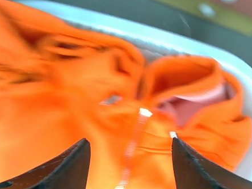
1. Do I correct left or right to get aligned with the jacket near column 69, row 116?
Left
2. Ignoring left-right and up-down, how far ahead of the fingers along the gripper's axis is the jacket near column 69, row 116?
3.6in
